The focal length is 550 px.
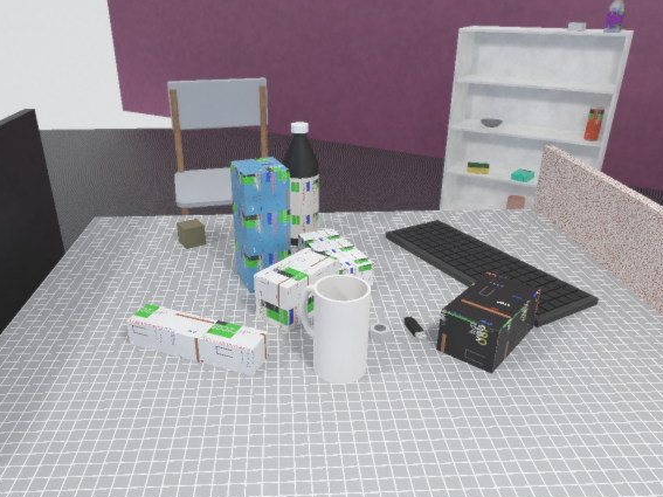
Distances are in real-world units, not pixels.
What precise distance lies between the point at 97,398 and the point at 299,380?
24.0 cm

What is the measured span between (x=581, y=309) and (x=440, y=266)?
22.4 centimetres

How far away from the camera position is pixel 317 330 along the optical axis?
656mm

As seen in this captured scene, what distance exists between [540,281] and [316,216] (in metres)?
0.40

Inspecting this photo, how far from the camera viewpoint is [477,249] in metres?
0.99

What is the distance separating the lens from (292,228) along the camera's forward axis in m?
1.01

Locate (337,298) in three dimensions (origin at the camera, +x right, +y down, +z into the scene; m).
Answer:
(0.007, 0.063, 0.692)

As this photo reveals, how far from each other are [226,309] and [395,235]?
0.38 m

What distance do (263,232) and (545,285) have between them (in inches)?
17.47

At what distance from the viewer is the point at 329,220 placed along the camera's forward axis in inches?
45.05

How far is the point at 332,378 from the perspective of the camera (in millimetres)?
668

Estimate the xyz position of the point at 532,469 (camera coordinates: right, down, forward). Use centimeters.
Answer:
(20.0, 22.0, 55.8)

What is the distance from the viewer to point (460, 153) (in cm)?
276.4

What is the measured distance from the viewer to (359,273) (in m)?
0.87

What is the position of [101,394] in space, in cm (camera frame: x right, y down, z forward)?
(-27.3, 17.3, 63.8)

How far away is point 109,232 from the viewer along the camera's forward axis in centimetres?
107.1

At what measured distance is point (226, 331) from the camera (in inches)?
27.41
